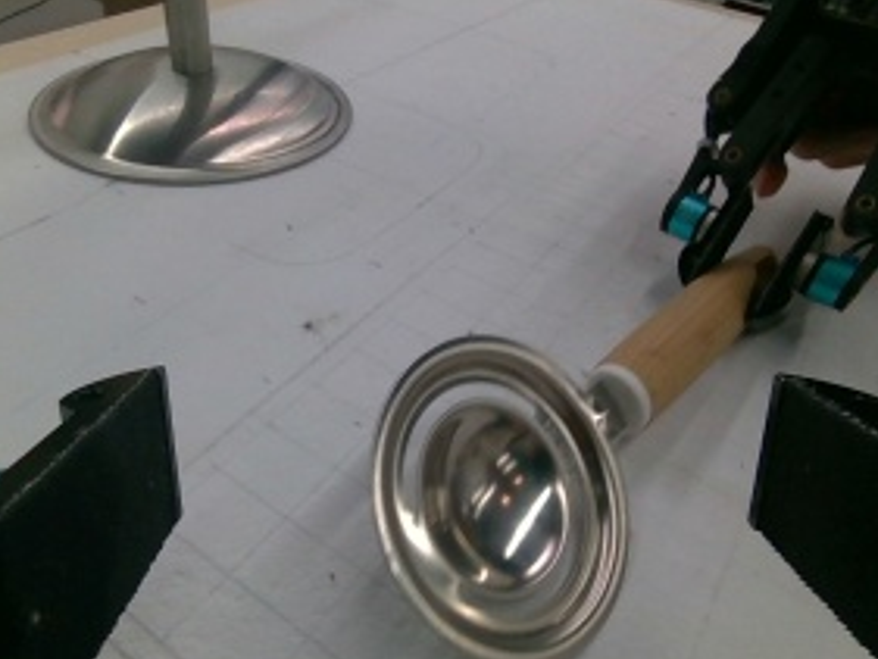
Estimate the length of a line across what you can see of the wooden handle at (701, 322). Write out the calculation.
True span ≈ 2.1 cm
Opposite edges: (679, 297), (724, 349)
Apparent span = √((724 - 679)² + (349 - 297)²) = 69 px
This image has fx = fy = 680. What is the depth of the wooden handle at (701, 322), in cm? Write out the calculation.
Depth = focal length · true span / apparent span = 680 · 2.1 / 69 = 20.7 cm
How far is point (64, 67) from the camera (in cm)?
35.3
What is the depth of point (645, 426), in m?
0.181
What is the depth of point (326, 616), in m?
0.144
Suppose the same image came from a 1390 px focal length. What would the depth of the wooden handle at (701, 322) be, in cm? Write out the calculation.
Depth = focal length · true span / apparent span = 1390 · 2.1 / 69 = 42.3 cm
